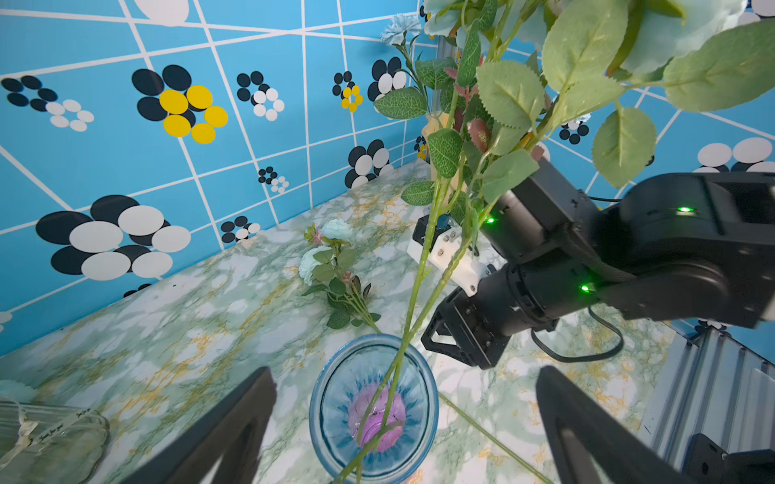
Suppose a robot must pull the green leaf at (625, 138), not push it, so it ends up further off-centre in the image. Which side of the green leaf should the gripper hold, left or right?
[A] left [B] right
B
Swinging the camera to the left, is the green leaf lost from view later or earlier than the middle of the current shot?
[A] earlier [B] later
A
